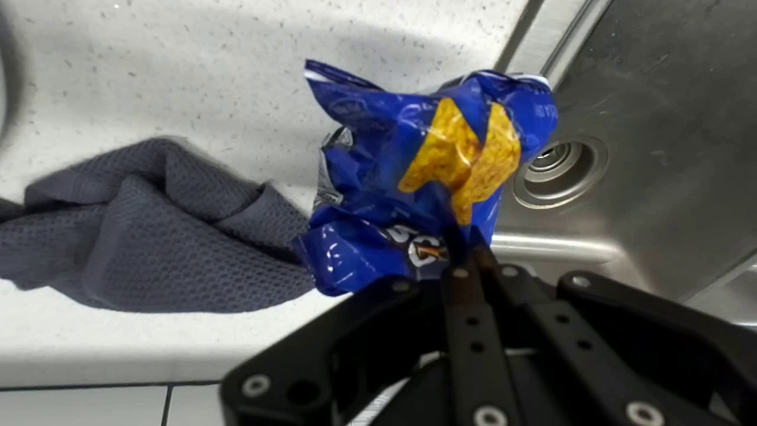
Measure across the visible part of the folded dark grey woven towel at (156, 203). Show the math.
True size ~ 10.7 cm
Edge pixels: (156, 137), (156, 313)
Size in pixels = 313 - 137 = 176 px
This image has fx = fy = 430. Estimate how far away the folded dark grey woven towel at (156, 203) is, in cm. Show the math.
Depth = focal length * true size / size in pixels = 430 * 10.7 / 176 = 26.1 cm
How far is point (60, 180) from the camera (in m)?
0.249
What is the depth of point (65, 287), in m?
0.309
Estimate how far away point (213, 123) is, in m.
0.251
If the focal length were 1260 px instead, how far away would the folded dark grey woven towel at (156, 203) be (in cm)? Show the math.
Depth = focal length * true size / size in pixels = 1260 * 10.7 / 176 = 76.6 cm
